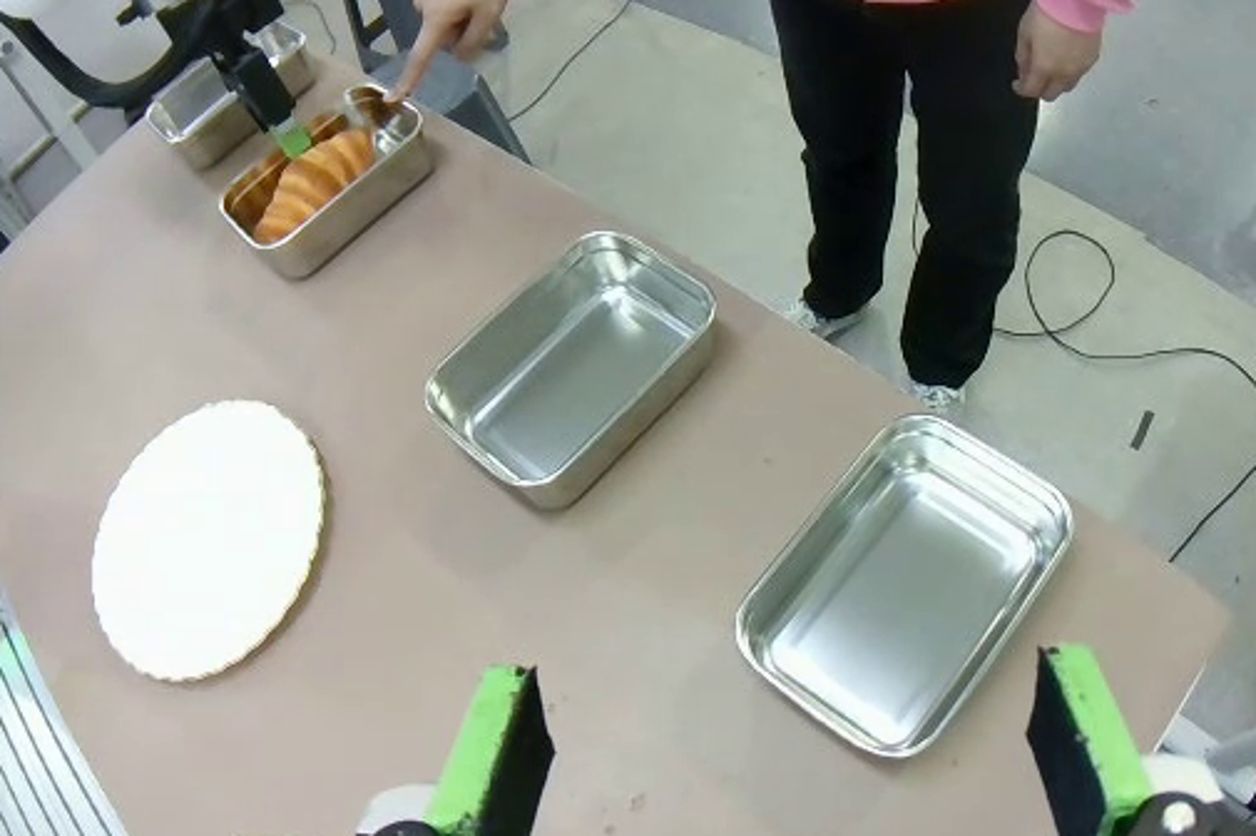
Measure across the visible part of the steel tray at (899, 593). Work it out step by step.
True span ≈ 13.3 cm
Edges: (817, 515), (998, 651)
Span in the image = √((998 - 817)² + (651 - 515)²) = 226 px
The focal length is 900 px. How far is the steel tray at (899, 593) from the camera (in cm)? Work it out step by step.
Depth = focal length × true span / span in the image = 900 × 13.3 / 226 = 53.0 cm
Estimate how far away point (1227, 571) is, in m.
1.415
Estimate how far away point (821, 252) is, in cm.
147.6
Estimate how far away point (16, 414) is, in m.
0.680
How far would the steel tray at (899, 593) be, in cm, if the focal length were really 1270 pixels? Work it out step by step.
Depth = focal length × true span / span in the image = 1270 × 13.3 / 226 = 74.7 cm
